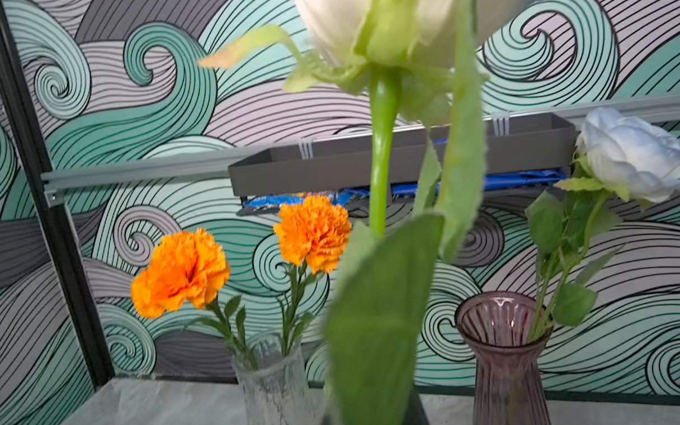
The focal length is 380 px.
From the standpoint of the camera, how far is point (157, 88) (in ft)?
2.152

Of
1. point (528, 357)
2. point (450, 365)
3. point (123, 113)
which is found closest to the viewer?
point (528, 357)

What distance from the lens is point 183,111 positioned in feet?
2.147

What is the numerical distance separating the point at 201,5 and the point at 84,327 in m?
0.661

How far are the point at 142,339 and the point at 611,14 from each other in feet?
3.199

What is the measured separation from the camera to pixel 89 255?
0.828 meters

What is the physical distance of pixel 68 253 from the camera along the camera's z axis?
0.819m

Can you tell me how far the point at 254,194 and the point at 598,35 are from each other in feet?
1.551

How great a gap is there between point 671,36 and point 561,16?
0.129 meters

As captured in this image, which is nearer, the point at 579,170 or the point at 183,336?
the point at 579,170

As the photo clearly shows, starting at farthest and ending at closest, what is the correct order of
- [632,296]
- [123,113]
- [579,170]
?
[123,113]
[632,296]
[579,170]

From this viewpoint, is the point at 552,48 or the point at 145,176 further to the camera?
the point at 145,176

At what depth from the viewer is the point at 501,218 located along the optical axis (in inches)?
21.80

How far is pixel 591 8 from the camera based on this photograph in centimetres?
42.8

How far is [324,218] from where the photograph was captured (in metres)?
0.366

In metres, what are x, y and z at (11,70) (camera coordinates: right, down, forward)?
(-0.607, -0.251, 0.720)

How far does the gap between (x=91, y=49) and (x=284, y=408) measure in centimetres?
64.4

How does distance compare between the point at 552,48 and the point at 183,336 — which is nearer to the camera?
the point at 552,48

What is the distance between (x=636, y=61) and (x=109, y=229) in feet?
3.041

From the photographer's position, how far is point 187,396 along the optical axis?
70.7cm

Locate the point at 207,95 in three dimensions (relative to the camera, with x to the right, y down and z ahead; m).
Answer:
(-0.220, -0.185, 0.631)

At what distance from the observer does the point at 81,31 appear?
2.186 ft

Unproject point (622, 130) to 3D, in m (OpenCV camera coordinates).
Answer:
(0.223, -0.061, 0.277)
